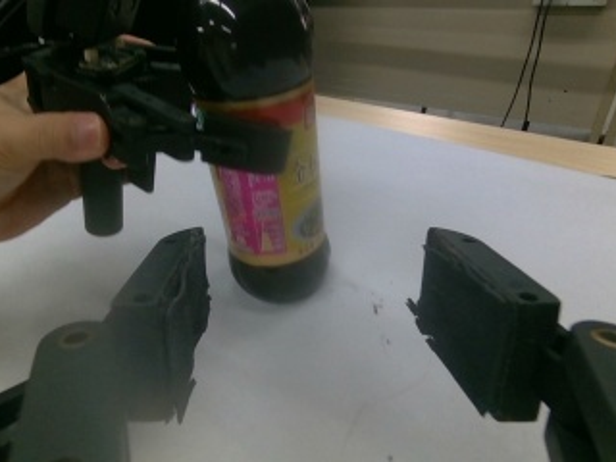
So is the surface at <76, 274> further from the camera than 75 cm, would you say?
nope
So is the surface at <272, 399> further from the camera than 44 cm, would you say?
nope
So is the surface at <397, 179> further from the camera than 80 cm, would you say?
nope
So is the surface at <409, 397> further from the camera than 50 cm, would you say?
nope
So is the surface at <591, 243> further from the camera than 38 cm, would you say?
nope
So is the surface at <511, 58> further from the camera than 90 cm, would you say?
yep
